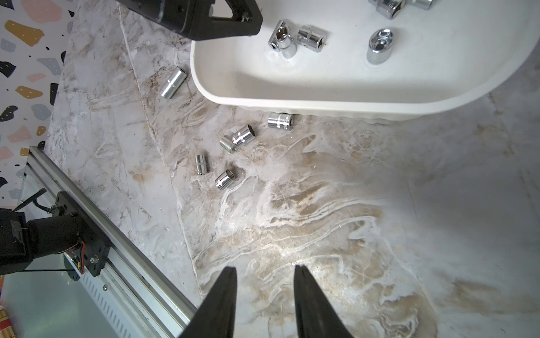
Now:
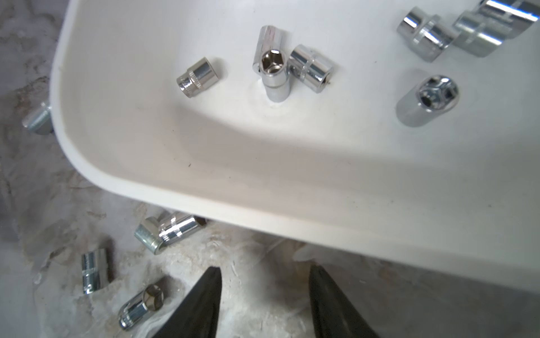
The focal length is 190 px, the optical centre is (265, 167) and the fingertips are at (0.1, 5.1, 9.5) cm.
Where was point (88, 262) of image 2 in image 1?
[198, 160]
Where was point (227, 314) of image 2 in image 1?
[268, 183]
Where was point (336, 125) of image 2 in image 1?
[329, 69]
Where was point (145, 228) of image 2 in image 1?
[224, 140]
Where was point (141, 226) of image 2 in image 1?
[222, 140]
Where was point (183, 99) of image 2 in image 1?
[239, 68]
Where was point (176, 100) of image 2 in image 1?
[236, 69]
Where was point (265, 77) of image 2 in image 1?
[279, 44]
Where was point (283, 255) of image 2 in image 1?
[297, 150]
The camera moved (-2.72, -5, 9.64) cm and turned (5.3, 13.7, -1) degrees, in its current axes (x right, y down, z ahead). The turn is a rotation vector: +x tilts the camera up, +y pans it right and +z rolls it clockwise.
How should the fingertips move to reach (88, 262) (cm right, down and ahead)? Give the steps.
In image 1: (198, 160)
Lens distortion: small
With the camera's turn undone = (198, 160) rotated by (-5.3, -13.7, 1) degrees = (141, 176)
Parallax in y = 176 - 262 = -86 px
Pixels from centre = 176 - 167 = 9 px
Depth = (focal length × move down - pixels from centre × move ahead) / parallax = (190 × (-5) - 9 × 9.64) / (-86) = (-950 - 86.76) / (-86) = -1036.76 / (-86) = 12.1 cm
Right of the camera ≈ -11.4 cm
Down from the camera ≈ 5.6 cm
Offset = (right, down, depth) - fingertips = (-11.4, 5.6, 12.1) - (0.1, 5.1, 9.5) = (-11.5, 0.5, 2.6) cm
Would closing now pinch that exact spot? no
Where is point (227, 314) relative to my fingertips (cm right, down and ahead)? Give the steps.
In image 1: (268, 183)
Lens distortion: small
With the camera's turn undone = (268, 183) rotated by (-5.3, -13.7, 1) degrees = (221, 201)
Parallax in y = 201 - 314 = -113 px
Pixels from centre = 201 - 167 = 34 px
Depth = (focal length × move down - pixels from centre × move ahead) / parallax = (190 × (-5) - 34 × 9.64) / (-113) = (-950 - 327.76) / (-113) = -1277.76 / (-113) = 11.3 cm
Right of the camera ≈ -2.3 cm
Down from the camera ≈ 8.1 cm
Offset = (right, down, depth) - fingertips = (-2.3, 8.1, 11.3) - (0.1, 5.1, 9.5) = (-2.4, 3.0, 1.8) cm
Would closing now pinch that exact spot? no
